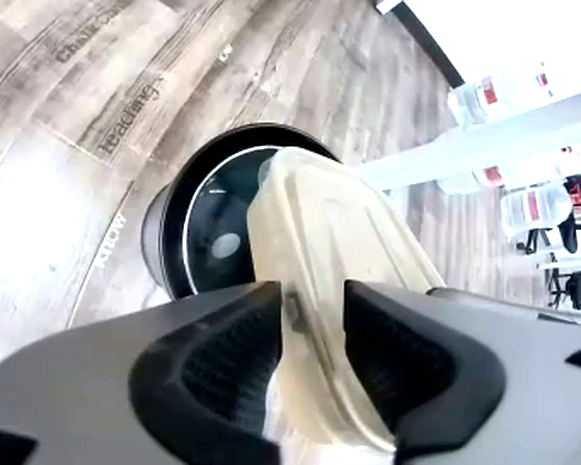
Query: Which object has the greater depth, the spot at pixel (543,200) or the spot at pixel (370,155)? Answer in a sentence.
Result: The spot at pixel (543,200) is further away.
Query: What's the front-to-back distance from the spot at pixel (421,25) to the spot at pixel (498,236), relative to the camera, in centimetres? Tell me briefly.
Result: Something like 52.2 cm.
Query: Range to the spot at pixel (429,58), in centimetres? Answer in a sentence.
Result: I'd say 113.7 cm.
